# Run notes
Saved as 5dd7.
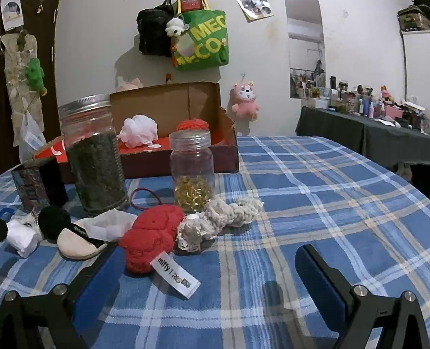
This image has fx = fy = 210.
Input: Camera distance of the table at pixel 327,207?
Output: 0.197 metres
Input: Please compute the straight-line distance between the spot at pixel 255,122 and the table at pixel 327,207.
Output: 1.239 metres
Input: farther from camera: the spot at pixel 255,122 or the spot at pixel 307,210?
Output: the spot at pixel 255,122
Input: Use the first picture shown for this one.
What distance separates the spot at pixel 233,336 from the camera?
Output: 0.085 metres
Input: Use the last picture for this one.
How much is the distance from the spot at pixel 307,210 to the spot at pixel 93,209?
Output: 0.220 metres
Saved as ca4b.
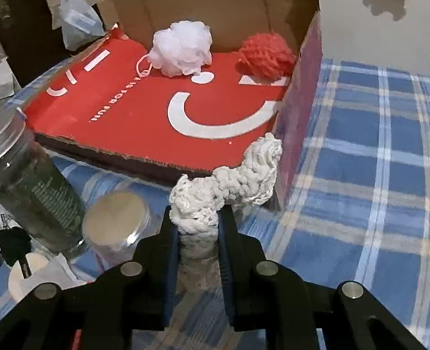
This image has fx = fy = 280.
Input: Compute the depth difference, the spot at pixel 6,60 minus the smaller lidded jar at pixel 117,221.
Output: 0.731 metres
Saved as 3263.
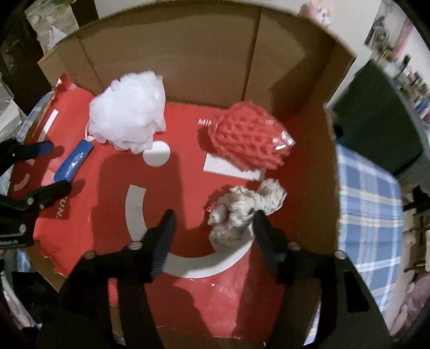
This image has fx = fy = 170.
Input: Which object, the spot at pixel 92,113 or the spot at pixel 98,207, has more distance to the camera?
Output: the spot at pixel 98,207
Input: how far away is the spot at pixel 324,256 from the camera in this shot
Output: 0.065 metres
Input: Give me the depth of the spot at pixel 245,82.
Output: 0.154 metres
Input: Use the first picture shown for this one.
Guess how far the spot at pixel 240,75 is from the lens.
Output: 1.238 metres
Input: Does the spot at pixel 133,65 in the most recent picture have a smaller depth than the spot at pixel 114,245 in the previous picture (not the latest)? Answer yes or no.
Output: no
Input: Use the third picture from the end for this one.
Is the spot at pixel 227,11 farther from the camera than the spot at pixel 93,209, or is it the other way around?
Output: the spot at pixel 227,11
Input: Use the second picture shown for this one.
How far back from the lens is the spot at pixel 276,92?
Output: 0.312 metres
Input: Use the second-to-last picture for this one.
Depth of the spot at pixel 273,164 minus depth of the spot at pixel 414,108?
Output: -0.120 metres
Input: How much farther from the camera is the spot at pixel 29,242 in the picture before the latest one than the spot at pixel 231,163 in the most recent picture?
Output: 0.048 metres
